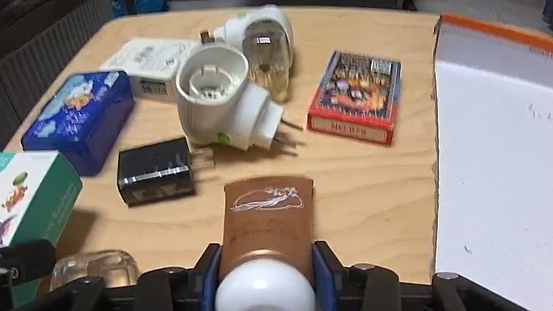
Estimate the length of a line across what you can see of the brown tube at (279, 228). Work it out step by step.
Actual size: about 3.2 cm
Endpoints: (223, 227), (311, 229)
Apparent size = sqrt((311 - 223)^2 + (229 - 227)^2) = 88 px
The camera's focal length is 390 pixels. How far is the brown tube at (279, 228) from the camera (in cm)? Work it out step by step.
Depth = focal length * actual size / apparent size = 390 * 3.2 / 88 = 14.2 cm
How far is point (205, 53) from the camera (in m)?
0.23
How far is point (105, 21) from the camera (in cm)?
61.0
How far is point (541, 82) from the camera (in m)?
0.28
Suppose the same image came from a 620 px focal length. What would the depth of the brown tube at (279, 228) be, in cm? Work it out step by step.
Depth = focal length * actual size / apparent size = 620 * 3.2 / 88 = 22.5 cm
